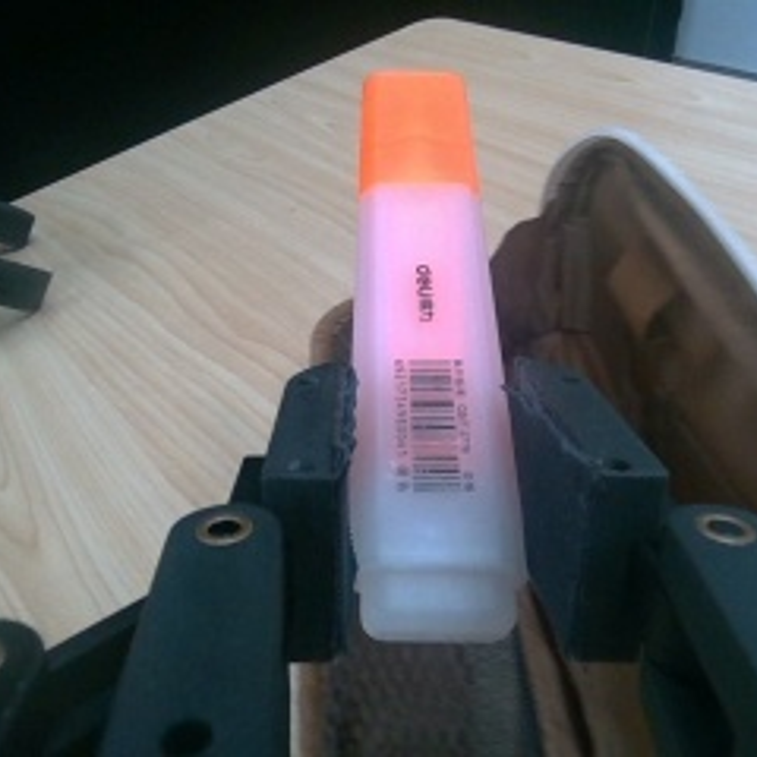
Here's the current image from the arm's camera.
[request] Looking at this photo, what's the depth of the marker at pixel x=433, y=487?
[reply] About 8.7 cm from the camera.
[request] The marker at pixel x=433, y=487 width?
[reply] Close to 2.1 cm.
